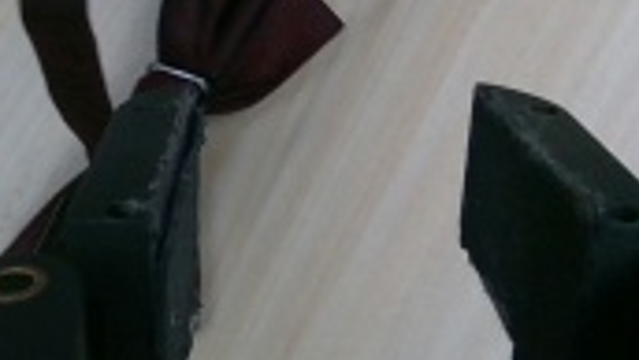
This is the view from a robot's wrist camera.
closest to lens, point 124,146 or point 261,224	Point 124,146
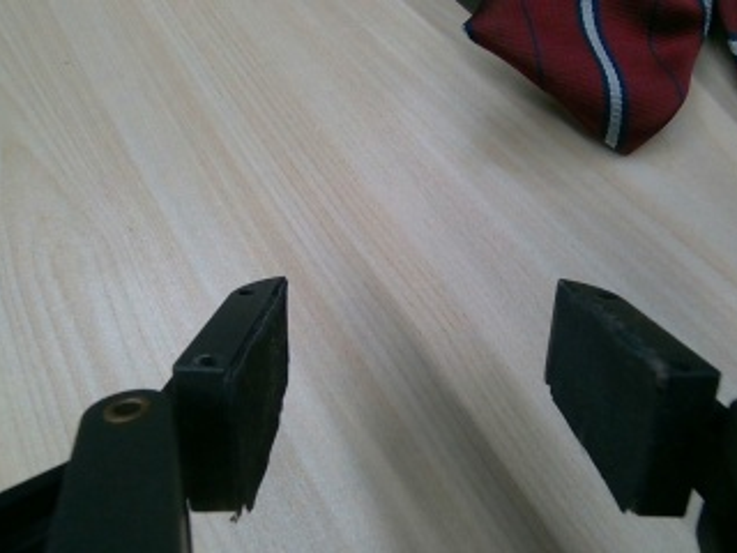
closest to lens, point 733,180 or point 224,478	Point 224,478
